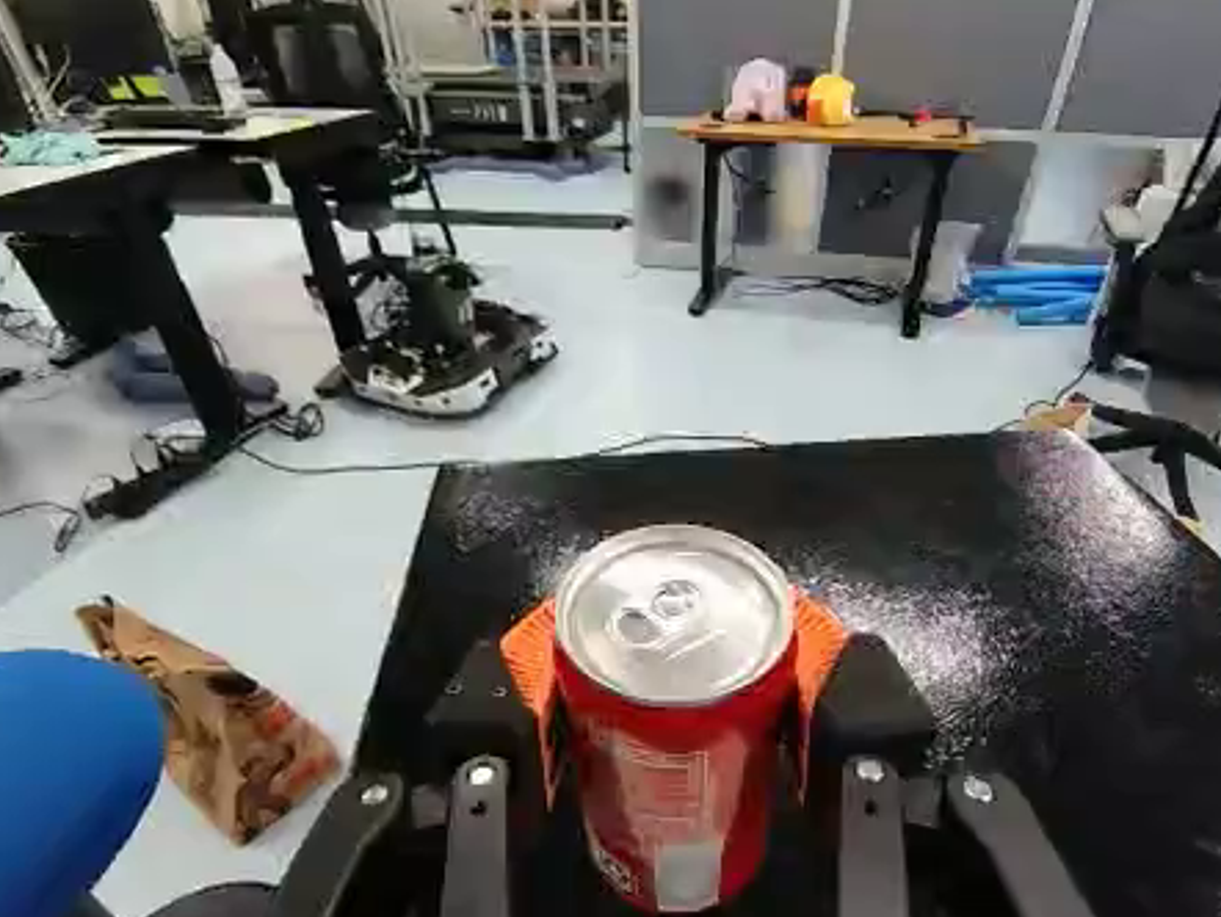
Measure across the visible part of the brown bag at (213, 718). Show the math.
Physical size ~ 42.7 cm
Endpoints: (109, 600), (292, 806)
Size in the image = sqrt((292 - 109)**2 + (806 - 600)**2) = 276 px
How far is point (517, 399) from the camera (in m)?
2.187
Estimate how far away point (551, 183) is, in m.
4.532
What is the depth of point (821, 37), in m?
2.527
